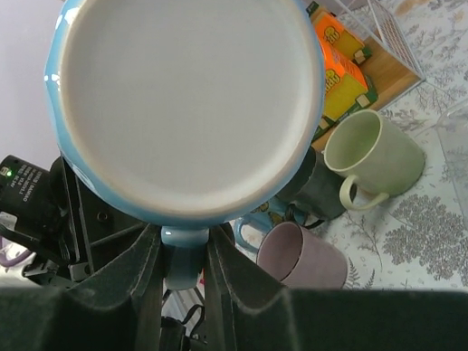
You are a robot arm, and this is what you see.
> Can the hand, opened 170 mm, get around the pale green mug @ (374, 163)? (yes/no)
yes
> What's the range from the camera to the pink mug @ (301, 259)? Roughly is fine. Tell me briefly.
I'd estimate 437 mm.
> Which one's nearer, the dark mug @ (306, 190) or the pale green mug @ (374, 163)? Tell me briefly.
The pale green mug is in front.
